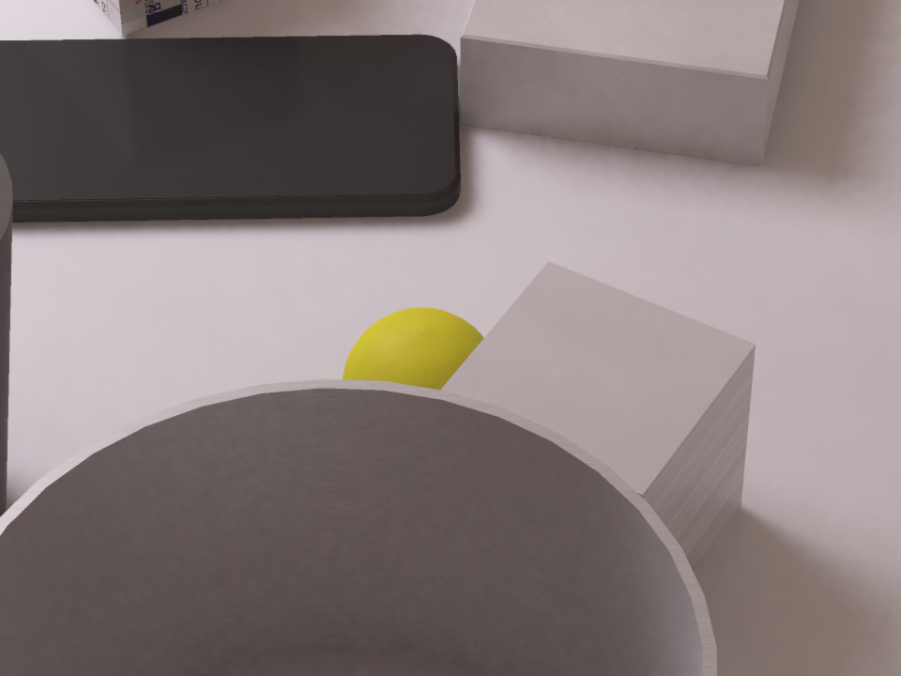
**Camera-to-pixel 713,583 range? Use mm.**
811 mm

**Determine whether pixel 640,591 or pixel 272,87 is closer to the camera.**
pixel 640,591

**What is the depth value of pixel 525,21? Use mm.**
922 mm

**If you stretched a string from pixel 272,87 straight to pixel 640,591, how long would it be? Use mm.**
281 mm

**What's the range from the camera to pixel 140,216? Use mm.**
909 mm

